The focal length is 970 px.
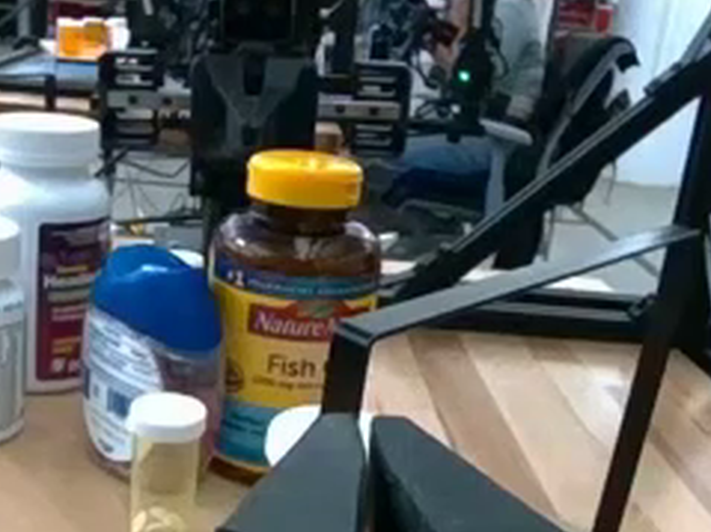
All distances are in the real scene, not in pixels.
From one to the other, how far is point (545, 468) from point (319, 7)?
29.8 centimetres

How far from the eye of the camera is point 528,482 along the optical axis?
546 mm

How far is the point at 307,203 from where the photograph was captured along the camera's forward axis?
39.0 cm

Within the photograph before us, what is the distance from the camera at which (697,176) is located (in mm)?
746

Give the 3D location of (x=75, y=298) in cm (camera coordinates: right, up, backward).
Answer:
(-13.8, -1.6, -46.6)

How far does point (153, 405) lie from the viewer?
33.6cm

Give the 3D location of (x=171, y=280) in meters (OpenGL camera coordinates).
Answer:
(-0.074, -0.006, -0.383)

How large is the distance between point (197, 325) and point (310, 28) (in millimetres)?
244

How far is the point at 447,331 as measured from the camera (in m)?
0.78

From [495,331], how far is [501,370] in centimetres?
7.7

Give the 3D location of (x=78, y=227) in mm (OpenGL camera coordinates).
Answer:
(-135, 19, -463)

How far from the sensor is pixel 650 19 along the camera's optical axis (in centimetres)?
452.6

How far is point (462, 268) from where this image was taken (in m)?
0.76

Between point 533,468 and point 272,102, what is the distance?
0.26 metres

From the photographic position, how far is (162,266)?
1.277 feet

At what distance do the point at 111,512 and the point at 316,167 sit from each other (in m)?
0.16

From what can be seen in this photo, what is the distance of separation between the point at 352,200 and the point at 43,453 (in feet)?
0.58

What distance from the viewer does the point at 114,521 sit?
14.69 inches
